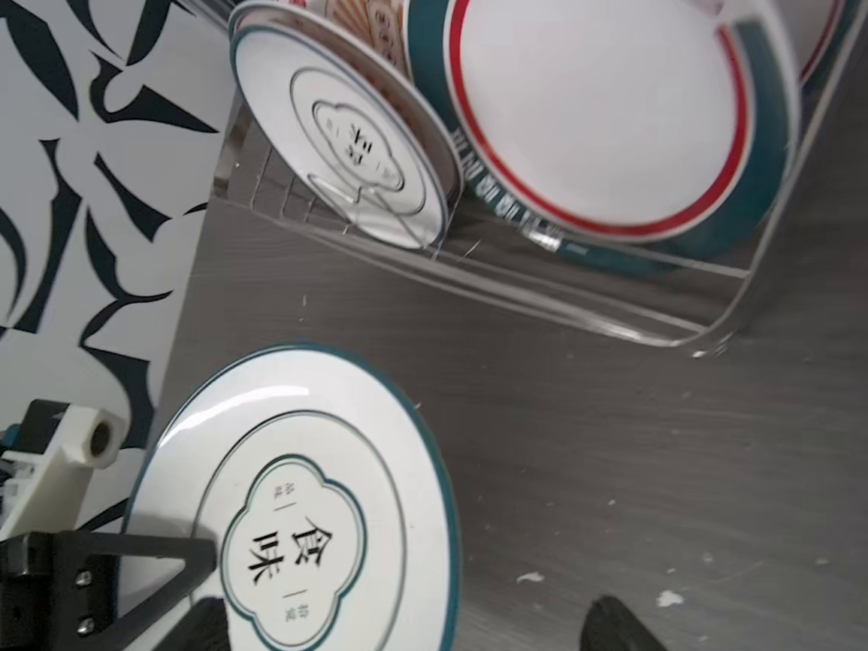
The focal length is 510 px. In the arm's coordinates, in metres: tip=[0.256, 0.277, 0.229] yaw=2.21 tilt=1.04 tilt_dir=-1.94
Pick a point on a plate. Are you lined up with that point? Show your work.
Plate: pixel (599, 47)
Going straight down, the gripper lands at: (705, 558)
Error right in the picture ≈ 0.018 m (measured in the arm's xy plane; from this camera angle, the point appears left of the landing spot)
Error up in the picture ≈ 0.212 m
Picture right, in the arm's axes = (cos(yaw), sin(yaw)) = (cos(2.21), sin(2.21)) = (-0.597, 0.803)
Picture up, in the arm's axes = (-sin(yaw), cos(yaw)) = (-0.803, -0.597)
Move = error right × picture right + error up × picture up = 0.018 × (-0.597, 0.803) + 0.212 × (-0.803, -0.597) = (-0.181, -0.112) m
Target = tip + move = (0.256, 0.277) + (-0.181, -0.112) = (0.075, 0.165) m
Distance to move = √((-0.181)² + (-0.112)²) = 0.213 m
Lined up (within 0.02 m)? 0.213 ≥ 0.02, so no
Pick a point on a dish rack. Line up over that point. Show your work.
Dish rack: pixel (518, 282)
Going straight down, the gripper lands at: (705, 558)
Error right in the picture ≈ -0.086 m
Error up in the picture ≈ 0.166 m
Picture right, in the arm's axes = (cos(yaw), sin(yaw)) = (cos(2.21), sin(2.21)) = (-0.597, 0.803)
Picture up, in the arm's axes = (-sin(yaw), cos(yaw)) = (-0.803, -0.597)
Move = error right × picture right + error up × picture up = -0.086 × (-0.597, 0.803) + 0.166 × (-0.803, -0.597) = (-0.082, -0.168) m
Target = tip + move = (0.256, 0.277) + (-0.082, -0.168) = (0.174, 0.109) m
Distance to move = √((-0.082)² + (-0.168)²) = 0.187 m
Lined up to begin with (within 0.02 m)? 0.187 ≥ 0.02, so no
